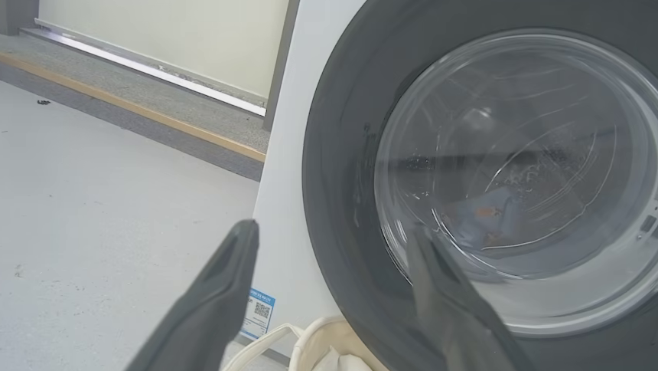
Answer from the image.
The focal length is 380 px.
From the camera, how far is the point at (40, 12)?
[a] 2.94 m
[b] 1.83 m
b
How far back from the lens is the point at (464, 84)?
[a] 0.44 m
[b] 0.24 m
a
Which one is deeper in the image, the point at (414, 135) or the point at (193, 139)?
[a] the point at (193, 139)
[b] the point at (414, 135)
a
Is the point at (638, 152) nearer the camera than the point at (148, 167), or is it the reverse?
[a] the point at (638, 152)
[b] the point at (148, 167)
a
What is the distance between the camera and the point at (66, 98)?
[a] 1.54 m
[b] 5.07 m
[c] 2.79 m
a
